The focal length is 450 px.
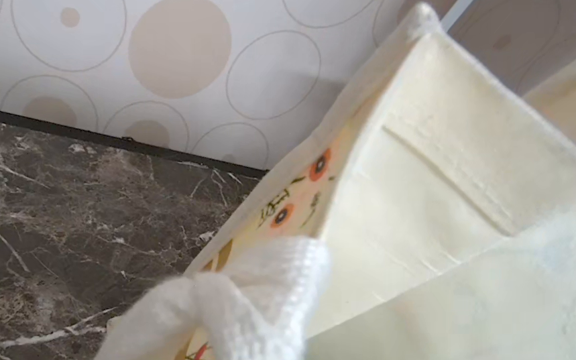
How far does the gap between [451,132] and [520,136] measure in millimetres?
17

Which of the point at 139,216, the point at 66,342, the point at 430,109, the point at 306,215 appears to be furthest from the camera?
the point at 139,216

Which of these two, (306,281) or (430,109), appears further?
(430,109)

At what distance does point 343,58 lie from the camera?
54.0cm

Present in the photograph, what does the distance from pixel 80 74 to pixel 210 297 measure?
0.424 meters

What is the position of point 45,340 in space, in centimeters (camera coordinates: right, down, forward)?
(-17.9, 11.1, 29.3)

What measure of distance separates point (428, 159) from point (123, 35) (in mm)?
361

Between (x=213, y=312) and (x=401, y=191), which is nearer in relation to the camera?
(x=213, y=312)

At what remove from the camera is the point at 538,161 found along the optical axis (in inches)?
6.11

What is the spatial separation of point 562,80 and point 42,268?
1.091ft

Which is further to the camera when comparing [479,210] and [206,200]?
[206,200]

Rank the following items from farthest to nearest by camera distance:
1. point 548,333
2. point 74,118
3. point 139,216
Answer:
point 74,118
point 139,216
point 548,333

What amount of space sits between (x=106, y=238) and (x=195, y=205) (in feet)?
0.372

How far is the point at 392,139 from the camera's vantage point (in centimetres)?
15.1

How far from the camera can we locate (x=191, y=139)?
543mm

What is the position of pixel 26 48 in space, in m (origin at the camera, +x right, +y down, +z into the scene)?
(-0.249, -0.120, 0.399)

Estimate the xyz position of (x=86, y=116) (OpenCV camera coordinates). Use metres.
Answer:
(-0.221, -0.066, 0.467)

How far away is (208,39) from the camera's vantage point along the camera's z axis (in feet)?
1.524

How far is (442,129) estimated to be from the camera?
150 millimetres

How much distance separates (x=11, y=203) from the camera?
0.345 m

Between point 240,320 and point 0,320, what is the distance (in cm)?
29.5

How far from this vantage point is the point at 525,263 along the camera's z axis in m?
0.219

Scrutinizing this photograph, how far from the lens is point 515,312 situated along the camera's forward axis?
9.07 inches
